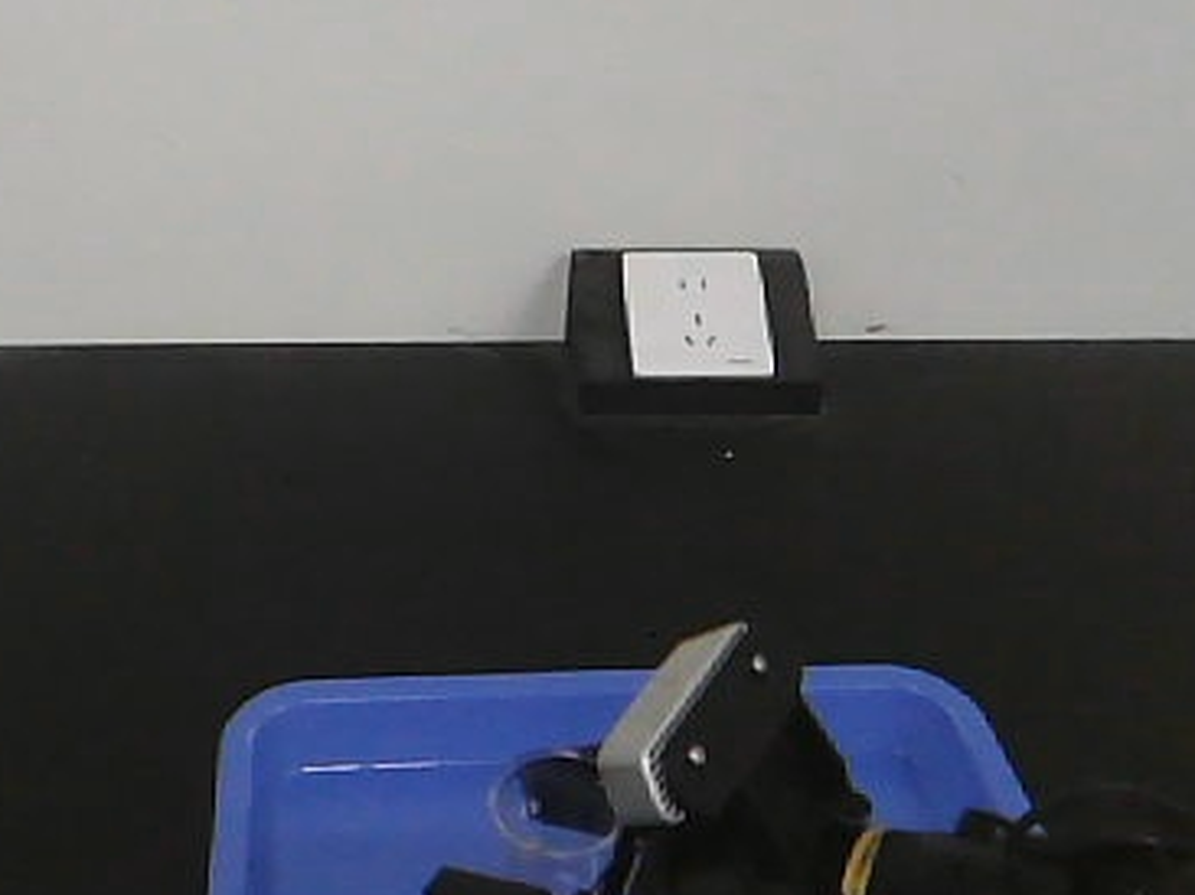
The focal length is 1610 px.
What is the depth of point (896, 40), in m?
0.968
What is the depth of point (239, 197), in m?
1.009
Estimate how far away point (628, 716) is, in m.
0.717
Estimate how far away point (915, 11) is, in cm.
96.4
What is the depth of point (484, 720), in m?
0.716
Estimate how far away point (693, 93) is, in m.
0.981
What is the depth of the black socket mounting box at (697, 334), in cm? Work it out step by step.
Edges: (697, 249), (697, 419)
Physical size ~ 11.0 cm
Size in the image = 419 - 249 = 170 px
Depth = focal length * physical size / size in the image = 1610 * 11.0 / 170 = 104.2 cm
